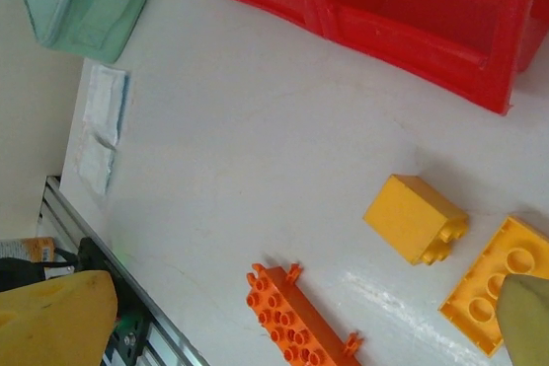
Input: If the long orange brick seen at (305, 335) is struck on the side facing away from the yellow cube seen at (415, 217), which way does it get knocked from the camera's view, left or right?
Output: right
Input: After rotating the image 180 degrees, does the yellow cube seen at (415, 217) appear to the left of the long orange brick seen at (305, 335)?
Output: yes
